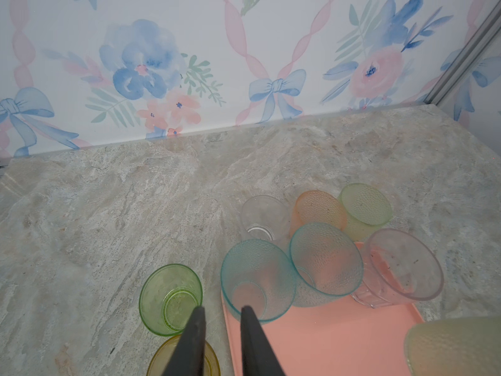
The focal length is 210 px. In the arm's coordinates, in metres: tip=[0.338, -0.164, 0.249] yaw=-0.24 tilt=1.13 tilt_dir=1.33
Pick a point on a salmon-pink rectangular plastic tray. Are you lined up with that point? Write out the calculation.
Salmon-pink rectangular plastic tray: at (338, 341)
Going straight down, the gripper lands at: (222, 355)
Gap right in the picture ~ 0.157 m
Gap up in the picture ~ 0.013 m
Picture right, in the arm's axes = (cos(yaw), sin(yaw)) = (cos(-0.24), sin(-0.24)) = (0.971, -0.238)
Picture up, in the arm's axes = (-sin(yaw), cos(yaw)) = (0.238, 0.971)
Move = gap right * picture right + gap up * picture up = 0.157 * (0.971, -0.238) + 0.013 * (0.238, 0.971) = (0.156, -0.025) m
New position = tip + move = (0.338, -0.164) + (0.156, -0.025) = (0.494, -0.189) m
Distance to move = sqrt(0.156**2 + (-0.025)**2) = 0.158 m
Lined up (within 0.02 m)? 0.158 >= 0.02, so no
